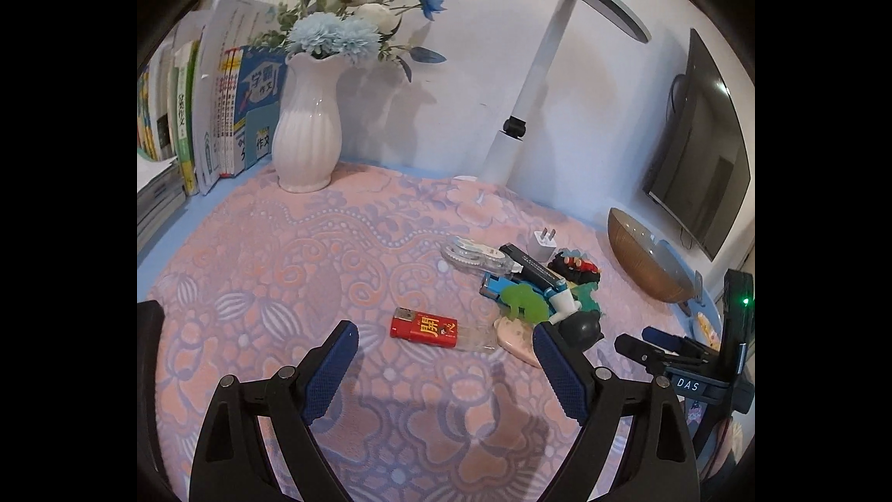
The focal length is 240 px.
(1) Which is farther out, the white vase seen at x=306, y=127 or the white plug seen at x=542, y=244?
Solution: The white plug.
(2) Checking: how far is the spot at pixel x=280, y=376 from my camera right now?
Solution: 61mm.
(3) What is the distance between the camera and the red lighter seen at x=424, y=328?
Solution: 151mm.
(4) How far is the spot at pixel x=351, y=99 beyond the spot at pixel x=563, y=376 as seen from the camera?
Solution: 248mm.
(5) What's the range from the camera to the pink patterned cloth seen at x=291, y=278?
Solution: 152mm.
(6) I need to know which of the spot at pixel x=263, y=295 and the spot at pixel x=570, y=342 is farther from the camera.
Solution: The spot at pixel x=570, y=342.
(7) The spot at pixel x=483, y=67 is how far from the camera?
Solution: 305mm.
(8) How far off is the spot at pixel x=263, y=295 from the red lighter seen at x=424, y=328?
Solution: 119mm.
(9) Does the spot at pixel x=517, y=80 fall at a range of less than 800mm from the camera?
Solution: Yes.
